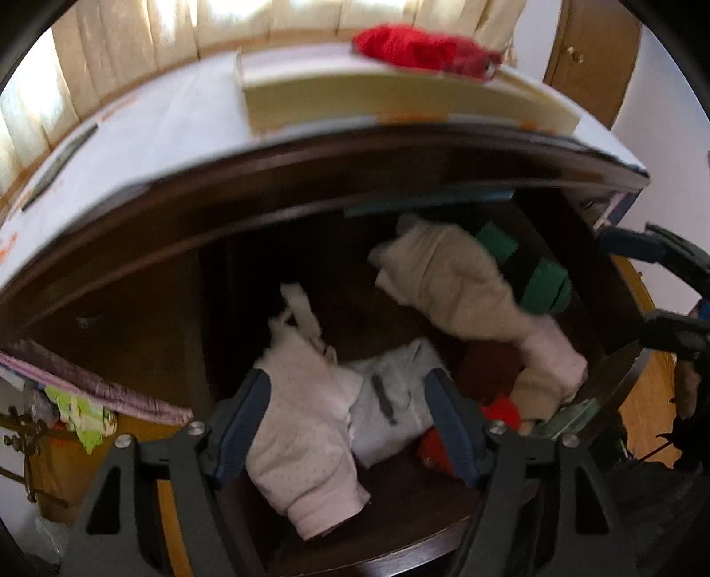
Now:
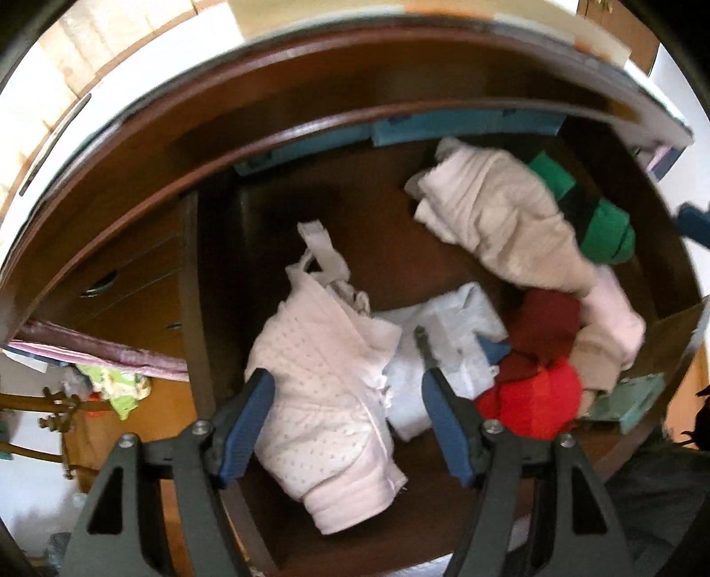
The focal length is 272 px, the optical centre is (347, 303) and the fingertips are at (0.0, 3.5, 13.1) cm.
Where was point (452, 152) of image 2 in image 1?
[410, 227]
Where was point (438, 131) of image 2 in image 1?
[400, 204]
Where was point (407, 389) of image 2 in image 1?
[365, 426]
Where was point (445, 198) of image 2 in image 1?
[401, 267]
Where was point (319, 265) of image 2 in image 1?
[296, 321]
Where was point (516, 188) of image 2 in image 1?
[461, 258]
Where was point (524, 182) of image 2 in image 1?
[468, 252]
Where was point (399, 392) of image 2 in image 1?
[360, 428]
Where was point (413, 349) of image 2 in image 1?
[371, 393]
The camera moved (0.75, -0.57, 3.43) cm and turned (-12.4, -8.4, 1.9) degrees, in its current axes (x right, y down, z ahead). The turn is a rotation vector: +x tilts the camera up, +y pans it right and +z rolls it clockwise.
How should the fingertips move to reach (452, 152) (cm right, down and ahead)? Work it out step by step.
Same point in image 1: (410, 227)
Lens distortion: too large to triangulate
Depth ≈ 16.1 cm
Right of the camera ≈ 7.5 cm
Down from the camera ≈ -10.7 cm
From the fingertips = (right, down, depth) - fingertips = (7.5, -10.7, 16.1) - (0.0, 3.5, 13.1) = (7.5, -14.2, 3.0) cm
Between the fingers? no
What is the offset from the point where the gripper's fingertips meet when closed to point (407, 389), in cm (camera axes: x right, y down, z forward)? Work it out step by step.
Same point in image 1: (365, 426)
Lens distortion: too large to triangulate
Depth ≈ 14.0 cm
Right of the camera ≈ 3.2 cm
Down from the camera ≈ 4.7 cm
From the fingertips = (right, down, depth) - fingertips = (3.2, 4.7, 14.0) - (0.0, 3.5, 13.1) = (3.2, 1.2, 0.9) cm
Between the fingers? maybe
